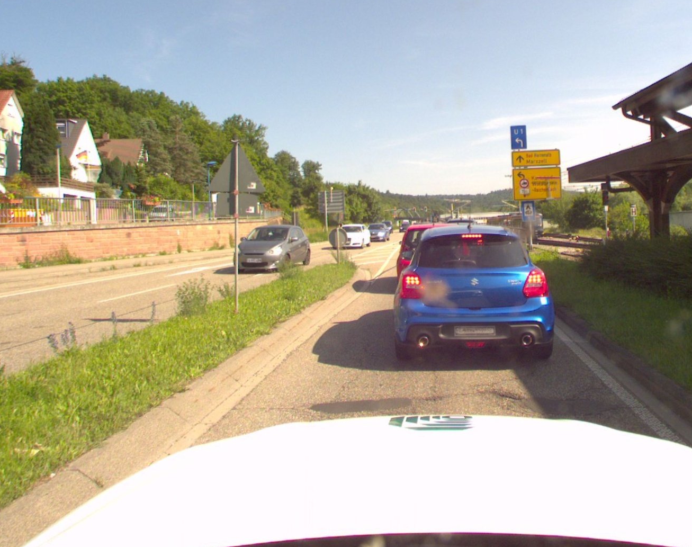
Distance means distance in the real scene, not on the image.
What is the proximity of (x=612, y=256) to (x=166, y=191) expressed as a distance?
66523 millimetres

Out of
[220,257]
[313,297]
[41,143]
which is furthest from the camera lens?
[41,143]

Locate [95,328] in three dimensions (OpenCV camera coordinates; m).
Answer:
(-3.67, 0.76, 8.52)

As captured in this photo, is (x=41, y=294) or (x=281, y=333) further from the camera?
(x=41, y=294)

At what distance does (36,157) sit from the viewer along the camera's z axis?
5552 centimetres

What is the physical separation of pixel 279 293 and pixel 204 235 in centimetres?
2063

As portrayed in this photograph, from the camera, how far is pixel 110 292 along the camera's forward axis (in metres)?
13.1

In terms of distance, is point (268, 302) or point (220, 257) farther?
point (220, 257)

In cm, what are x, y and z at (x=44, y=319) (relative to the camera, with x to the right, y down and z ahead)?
(-499, 70, 975)

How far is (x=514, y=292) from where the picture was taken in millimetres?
5200

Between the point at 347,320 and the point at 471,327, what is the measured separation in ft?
10.6

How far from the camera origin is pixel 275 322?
7.31 m

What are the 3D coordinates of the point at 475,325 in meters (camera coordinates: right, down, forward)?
(1.36, 0.53, 5.23)

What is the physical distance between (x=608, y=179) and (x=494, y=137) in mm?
5462

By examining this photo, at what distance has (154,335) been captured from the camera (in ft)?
21.9

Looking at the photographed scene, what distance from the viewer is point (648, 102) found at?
37.4ft

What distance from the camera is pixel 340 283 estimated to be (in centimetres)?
1147

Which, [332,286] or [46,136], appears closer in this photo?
[332,286]

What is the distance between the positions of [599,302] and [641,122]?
22.8 ft

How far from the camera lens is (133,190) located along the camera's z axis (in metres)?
64.5

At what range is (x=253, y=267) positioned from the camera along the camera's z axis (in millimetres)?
16671

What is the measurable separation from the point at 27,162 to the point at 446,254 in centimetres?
5929

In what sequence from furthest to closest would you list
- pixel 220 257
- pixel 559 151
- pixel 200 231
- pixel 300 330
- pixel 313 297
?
pixel 200 231, pixel 220 257, pixel 559 151, pixel 313 297, pixel 300 330
